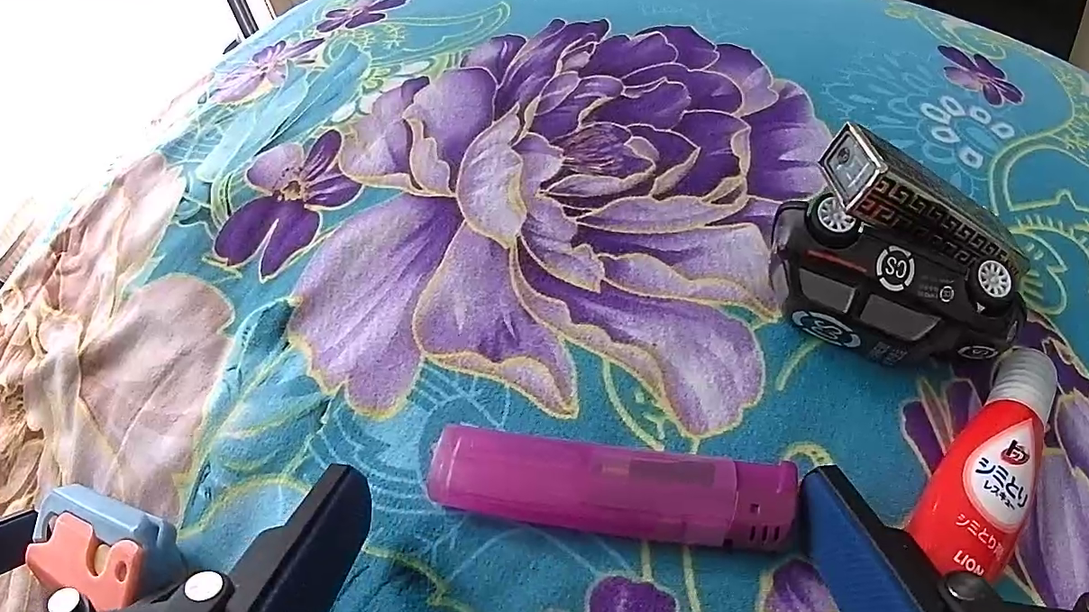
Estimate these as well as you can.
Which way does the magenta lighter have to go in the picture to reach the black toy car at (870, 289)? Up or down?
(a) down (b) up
(b) up
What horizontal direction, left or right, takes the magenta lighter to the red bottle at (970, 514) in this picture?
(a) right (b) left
(a) right
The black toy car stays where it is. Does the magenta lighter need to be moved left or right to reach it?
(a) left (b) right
(b) right
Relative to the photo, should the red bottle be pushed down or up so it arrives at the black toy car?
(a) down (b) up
(b) up
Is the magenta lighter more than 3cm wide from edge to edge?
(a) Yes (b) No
(b) No
